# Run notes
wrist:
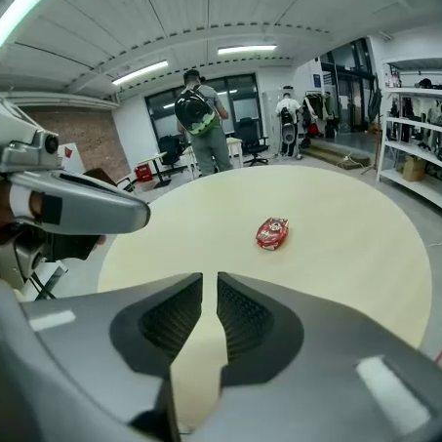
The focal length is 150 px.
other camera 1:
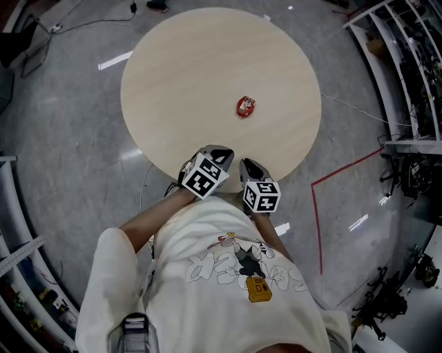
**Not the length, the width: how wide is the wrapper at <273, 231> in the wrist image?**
7.2cm

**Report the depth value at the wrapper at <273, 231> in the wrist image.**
34.0cm

